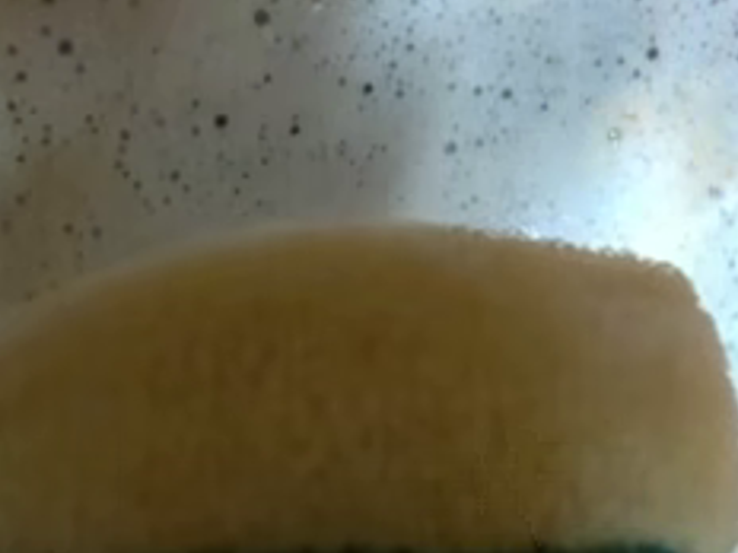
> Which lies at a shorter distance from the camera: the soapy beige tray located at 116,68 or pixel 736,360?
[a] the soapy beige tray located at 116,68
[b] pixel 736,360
[a]
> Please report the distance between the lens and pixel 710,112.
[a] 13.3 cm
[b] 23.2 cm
[a]
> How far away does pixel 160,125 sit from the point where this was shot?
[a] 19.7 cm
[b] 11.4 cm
[b]
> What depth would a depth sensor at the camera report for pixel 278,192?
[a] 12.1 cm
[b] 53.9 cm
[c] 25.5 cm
[a]
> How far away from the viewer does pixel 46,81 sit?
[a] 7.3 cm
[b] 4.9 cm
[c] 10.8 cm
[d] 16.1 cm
[c]
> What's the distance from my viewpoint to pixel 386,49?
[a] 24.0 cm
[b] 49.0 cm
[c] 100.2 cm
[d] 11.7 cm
[d]
